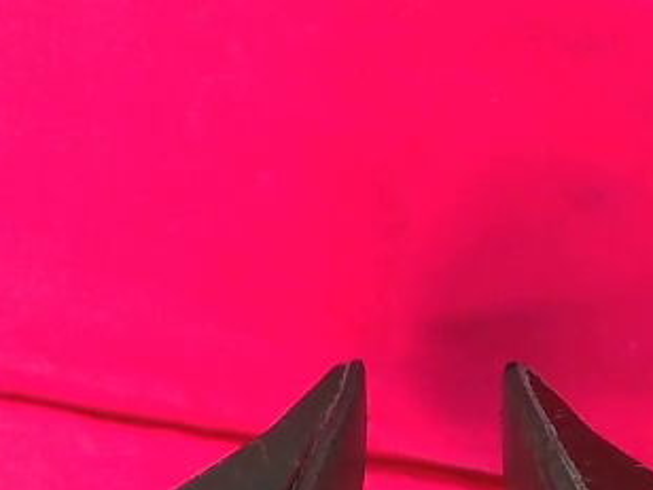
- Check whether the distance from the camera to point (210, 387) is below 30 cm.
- Yes.
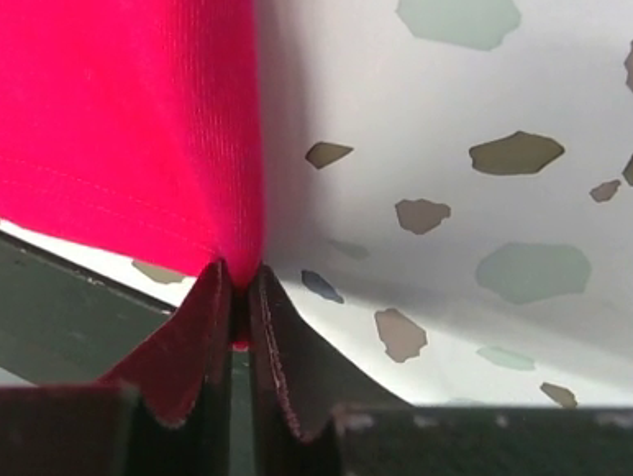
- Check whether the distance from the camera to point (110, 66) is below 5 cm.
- No.
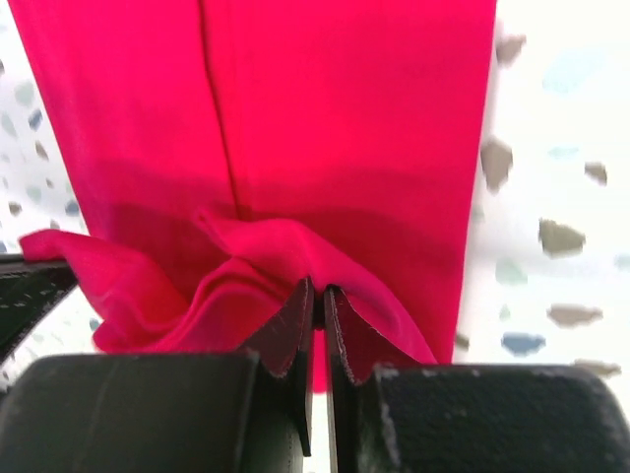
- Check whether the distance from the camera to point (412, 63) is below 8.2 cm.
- No.
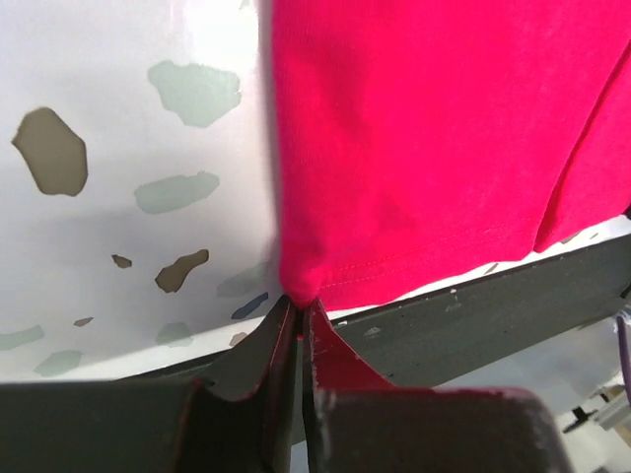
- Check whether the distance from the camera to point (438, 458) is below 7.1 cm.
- Yes.
